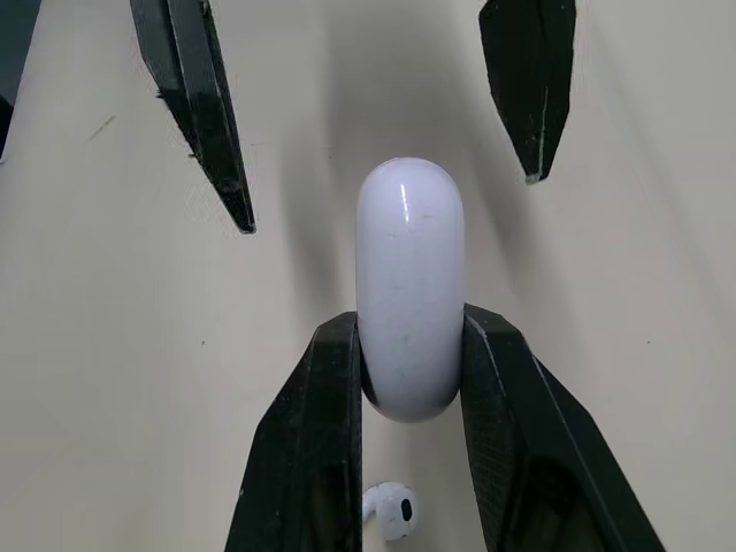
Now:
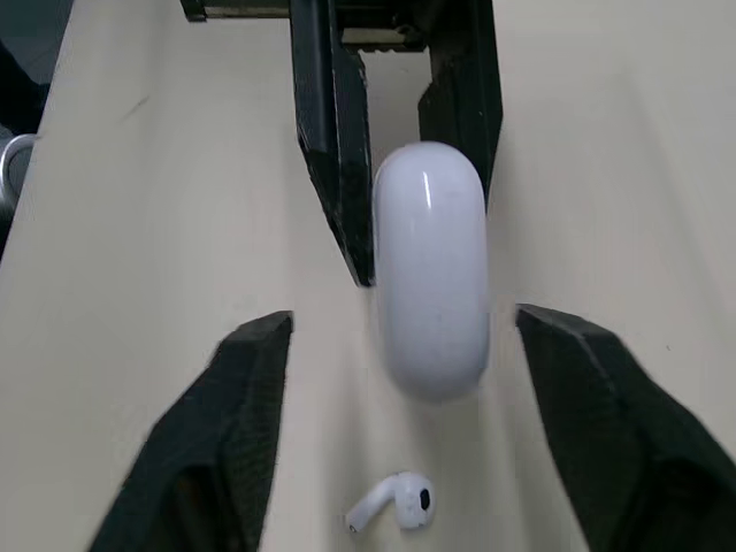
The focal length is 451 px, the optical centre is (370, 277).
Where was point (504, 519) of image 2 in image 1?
hidden
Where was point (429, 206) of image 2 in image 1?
moved
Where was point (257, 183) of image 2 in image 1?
hidden
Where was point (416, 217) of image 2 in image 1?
moved
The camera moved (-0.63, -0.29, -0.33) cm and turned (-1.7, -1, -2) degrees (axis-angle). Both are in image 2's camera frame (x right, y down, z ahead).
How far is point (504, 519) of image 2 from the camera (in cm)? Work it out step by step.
Same point in image 1: hidden, so can't triangulate
Depth ≈ 15.1 cm
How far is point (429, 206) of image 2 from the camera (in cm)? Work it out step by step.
Same point in image 1: it moved, so can't triangulate
Depth ≈ 8.7 cm
